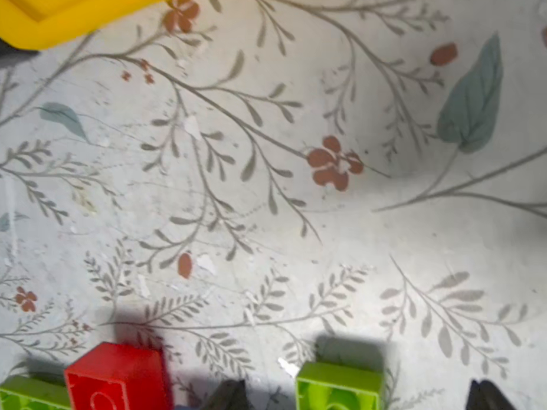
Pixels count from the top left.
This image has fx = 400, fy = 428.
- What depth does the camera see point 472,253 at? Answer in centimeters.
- Its depth is about 12.2 cm.
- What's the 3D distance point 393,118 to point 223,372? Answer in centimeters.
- About 12.8 cm.
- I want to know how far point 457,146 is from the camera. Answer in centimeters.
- Estimated at 11.6 cm.
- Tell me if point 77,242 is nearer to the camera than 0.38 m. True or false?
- true
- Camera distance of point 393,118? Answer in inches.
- I'd say 4.9 in.
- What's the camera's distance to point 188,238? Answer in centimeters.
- Looks like 17.7 cm.
